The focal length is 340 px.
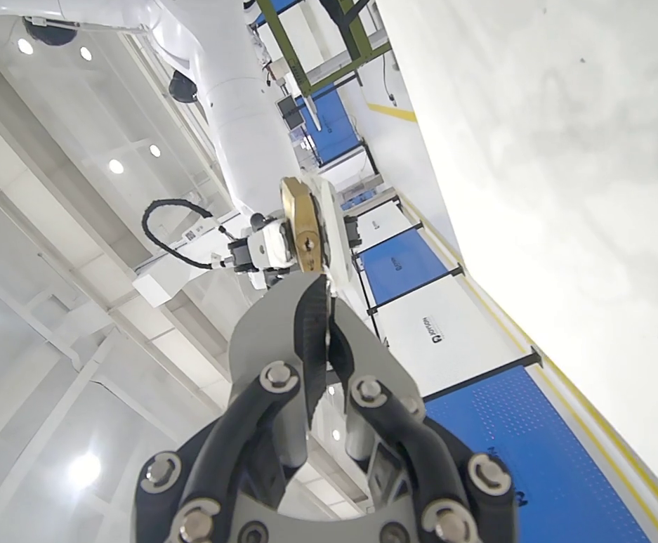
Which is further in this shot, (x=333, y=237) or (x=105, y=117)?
(x=105, y=117)

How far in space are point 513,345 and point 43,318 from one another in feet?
13.796

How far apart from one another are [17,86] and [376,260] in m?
4.619

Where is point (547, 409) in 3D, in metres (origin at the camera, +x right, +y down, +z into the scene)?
(1.439, 0.898, 2.071)

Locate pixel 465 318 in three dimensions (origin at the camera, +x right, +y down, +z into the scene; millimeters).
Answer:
(1269, 435, 3076)

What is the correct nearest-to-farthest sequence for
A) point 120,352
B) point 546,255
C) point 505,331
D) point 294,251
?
point 294,251 → point 546,255 → point 505,331 → point 120,352

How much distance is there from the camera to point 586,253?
0.311m

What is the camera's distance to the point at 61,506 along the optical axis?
2.410m

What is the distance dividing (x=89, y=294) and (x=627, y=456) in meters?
4.635

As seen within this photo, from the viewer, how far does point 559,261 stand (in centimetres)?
36.7

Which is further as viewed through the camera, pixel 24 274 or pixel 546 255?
pixel 24 274

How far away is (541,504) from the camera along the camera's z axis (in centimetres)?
165.7

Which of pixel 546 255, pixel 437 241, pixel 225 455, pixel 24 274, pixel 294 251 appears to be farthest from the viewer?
pixel 437 241

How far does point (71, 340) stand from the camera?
320.9 cm

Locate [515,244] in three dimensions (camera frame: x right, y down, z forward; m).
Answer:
(0.260, -0.039, 0.463)

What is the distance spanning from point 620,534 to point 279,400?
91.37 inches

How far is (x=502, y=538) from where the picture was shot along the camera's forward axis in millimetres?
57

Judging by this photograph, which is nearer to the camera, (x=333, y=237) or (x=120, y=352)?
(x=333, y=237)

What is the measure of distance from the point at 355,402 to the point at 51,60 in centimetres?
542.6

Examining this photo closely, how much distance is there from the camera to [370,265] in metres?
4.511

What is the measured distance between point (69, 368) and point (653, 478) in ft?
14.099

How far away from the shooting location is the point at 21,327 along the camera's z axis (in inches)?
109.21

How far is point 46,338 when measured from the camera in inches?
113.84
